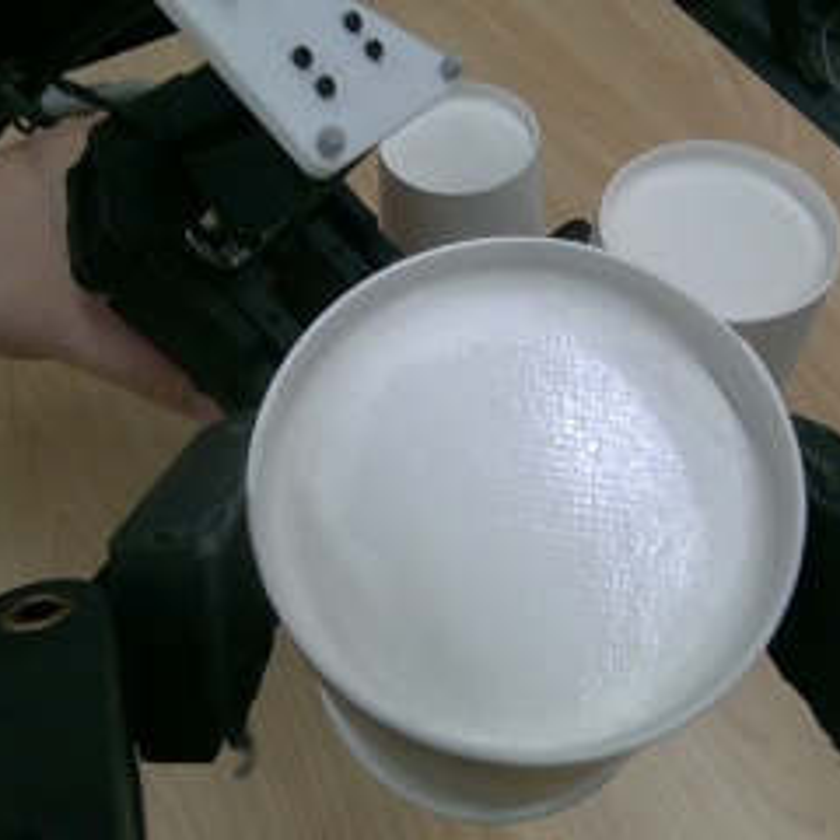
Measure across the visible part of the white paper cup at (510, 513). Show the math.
Physical size ≈ 5.8 cm
Edge pixels: (303, 652), (751, 353)
Size in the image = √((751 - 303)² + (652 - 353)²) = 539 px
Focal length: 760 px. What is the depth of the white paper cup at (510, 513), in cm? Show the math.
Distance from the camera = focal length · physical size / size in the image = 760 · 5.8 / 539 = 8.2 cm
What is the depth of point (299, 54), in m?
0.15
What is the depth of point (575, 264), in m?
0.09
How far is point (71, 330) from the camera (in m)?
0.22
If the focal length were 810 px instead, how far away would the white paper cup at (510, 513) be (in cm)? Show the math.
Distance from the camera = focal length · physical size / size in the image = 810 · 5.8 / 539 = 8.7 cm
